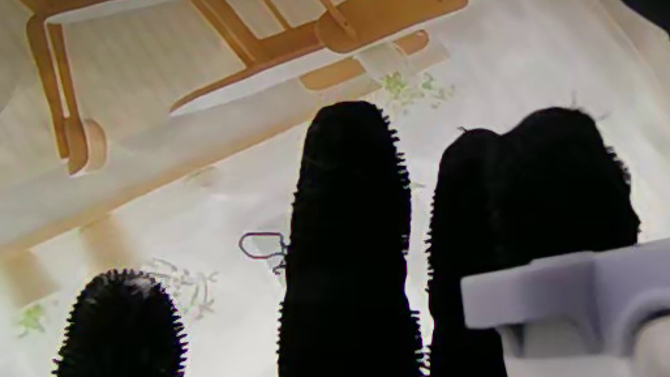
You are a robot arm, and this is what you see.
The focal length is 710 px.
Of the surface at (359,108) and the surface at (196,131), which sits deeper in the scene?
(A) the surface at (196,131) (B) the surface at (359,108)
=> A
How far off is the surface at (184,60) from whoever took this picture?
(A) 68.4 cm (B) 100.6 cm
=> A
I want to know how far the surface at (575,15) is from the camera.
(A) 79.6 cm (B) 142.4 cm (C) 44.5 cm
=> A
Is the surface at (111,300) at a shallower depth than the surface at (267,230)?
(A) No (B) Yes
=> B
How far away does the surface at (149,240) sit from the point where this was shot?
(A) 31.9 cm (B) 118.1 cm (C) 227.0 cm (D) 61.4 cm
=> D
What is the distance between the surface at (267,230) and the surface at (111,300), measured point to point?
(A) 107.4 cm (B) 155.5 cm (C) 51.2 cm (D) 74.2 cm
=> C
